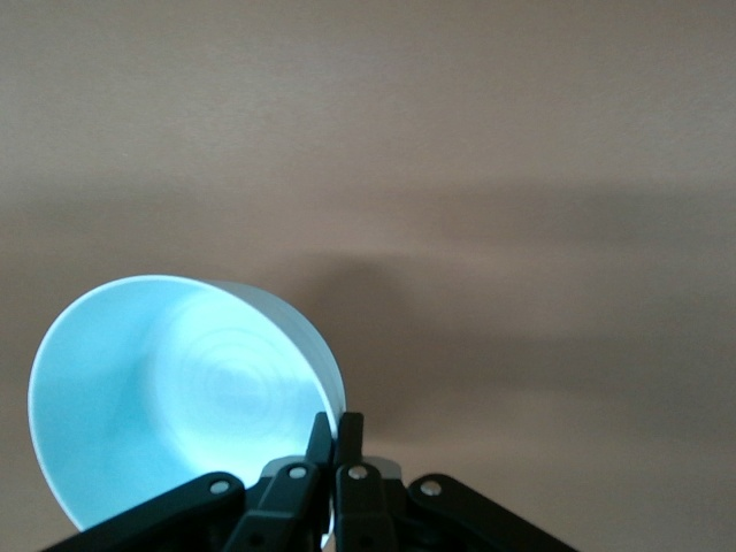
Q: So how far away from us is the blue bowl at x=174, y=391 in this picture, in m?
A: I'd estimate 0.194 meters.
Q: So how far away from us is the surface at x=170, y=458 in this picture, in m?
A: I'd estimate 0.191 meters.
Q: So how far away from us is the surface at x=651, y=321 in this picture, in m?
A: I'd estimate 0.245 meters.
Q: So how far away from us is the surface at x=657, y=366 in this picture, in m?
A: I'd estimate 0.251 meters.
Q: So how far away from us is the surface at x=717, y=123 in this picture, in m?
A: I'd estimate 0.218 meters.
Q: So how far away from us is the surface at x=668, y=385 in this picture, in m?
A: I'd estimate 0.254 meters.
